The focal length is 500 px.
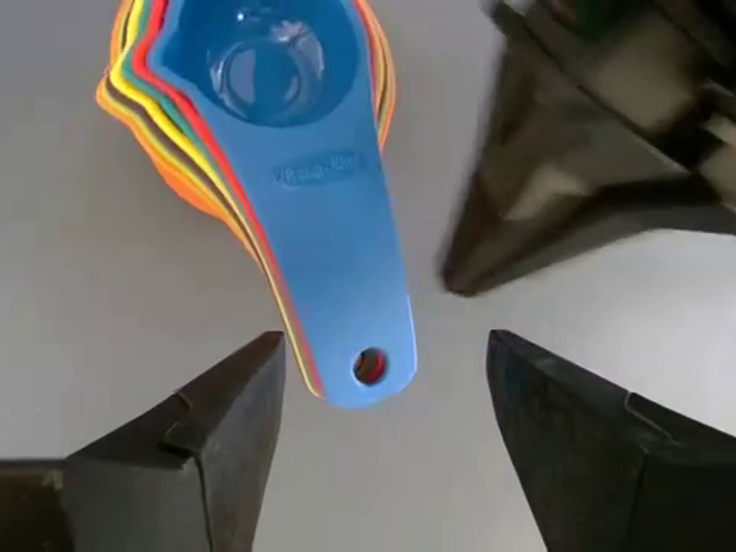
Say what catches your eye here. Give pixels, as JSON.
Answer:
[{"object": "measuring cups", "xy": [253, 77]}]

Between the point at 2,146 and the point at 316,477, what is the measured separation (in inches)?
6.53

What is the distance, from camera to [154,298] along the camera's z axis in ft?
0.593

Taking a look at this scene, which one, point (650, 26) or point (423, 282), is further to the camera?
point (423, 282)

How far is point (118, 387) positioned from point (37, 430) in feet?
0.093

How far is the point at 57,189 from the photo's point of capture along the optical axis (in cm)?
17.5

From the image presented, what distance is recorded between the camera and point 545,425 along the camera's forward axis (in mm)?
83

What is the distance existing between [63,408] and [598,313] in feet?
0.738

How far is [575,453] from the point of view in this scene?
75mm

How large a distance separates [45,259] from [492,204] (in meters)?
0.152

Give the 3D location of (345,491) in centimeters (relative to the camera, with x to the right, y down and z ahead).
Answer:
(-0.9, 8.3, 19.2)

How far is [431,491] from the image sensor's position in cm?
20.3

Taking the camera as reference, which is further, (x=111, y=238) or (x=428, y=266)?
(x=428, y=266)

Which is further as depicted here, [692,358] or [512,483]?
[692,358]

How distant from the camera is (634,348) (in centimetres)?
24.0

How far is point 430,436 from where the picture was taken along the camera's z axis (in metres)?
0.205

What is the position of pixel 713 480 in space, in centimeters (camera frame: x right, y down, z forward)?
(3.5, 2.1, 5.1)

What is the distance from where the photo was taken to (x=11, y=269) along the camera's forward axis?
0.168 meters
